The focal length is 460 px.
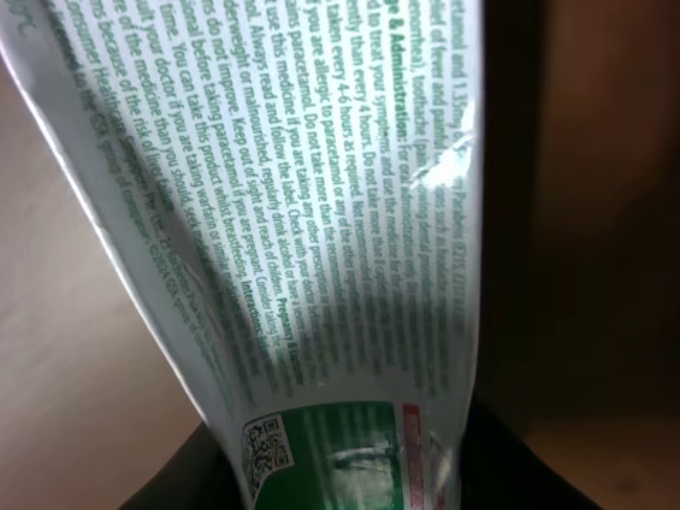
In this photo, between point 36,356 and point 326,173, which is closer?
point 326,173

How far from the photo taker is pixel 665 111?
0.227 feet

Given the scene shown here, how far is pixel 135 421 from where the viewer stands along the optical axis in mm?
113

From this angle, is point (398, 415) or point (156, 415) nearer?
point (398, 415)

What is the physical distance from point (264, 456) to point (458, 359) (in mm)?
35

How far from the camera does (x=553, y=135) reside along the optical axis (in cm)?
7.3

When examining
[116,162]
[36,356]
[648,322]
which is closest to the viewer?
[116,162]

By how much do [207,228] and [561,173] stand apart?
0.057 meters

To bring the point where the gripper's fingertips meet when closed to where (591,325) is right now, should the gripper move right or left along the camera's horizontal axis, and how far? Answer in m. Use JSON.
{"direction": "right", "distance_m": 0.048}

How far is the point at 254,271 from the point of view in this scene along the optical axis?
2.57 inches

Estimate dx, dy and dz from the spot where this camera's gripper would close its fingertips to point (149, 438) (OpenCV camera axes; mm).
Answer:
(-47, 12, 21)

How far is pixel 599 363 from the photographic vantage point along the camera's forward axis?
0.090 m

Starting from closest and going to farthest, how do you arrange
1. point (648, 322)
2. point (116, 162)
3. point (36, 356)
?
point (116, 162) < point (648, 322) < point (36, 356)

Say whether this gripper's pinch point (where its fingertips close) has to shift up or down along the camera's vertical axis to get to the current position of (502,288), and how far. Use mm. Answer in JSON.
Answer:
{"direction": "up", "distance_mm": 28}

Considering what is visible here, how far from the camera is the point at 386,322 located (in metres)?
0.069

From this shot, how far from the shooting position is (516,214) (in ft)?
0.258

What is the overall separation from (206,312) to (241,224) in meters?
0.015

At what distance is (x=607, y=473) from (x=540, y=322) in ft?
0.146

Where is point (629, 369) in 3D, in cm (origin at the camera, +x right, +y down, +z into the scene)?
(5.7, 2.2, 9.0)

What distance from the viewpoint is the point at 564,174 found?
75 millimetres

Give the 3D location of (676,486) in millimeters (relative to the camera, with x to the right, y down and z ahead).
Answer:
(75, 51, 102)

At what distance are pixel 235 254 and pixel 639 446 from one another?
95 mm

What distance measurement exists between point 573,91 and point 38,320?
11.5 cm

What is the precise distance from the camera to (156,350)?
0.334 ft

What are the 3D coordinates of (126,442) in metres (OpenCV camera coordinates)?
(-0.055, 0.048, 0.117)

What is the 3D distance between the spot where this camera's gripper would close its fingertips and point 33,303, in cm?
7.1
